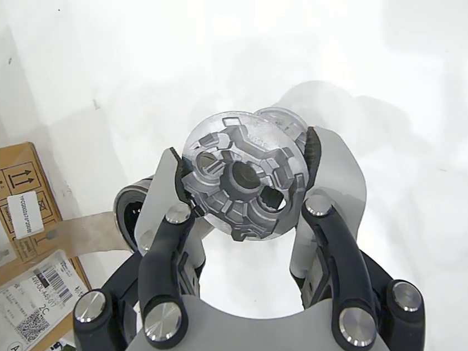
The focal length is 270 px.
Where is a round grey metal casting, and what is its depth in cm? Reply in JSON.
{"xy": [244, 183], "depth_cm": 10.8}
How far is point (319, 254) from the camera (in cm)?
8.2
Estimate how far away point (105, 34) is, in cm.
21.2
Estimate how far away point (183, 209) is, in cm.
9.1
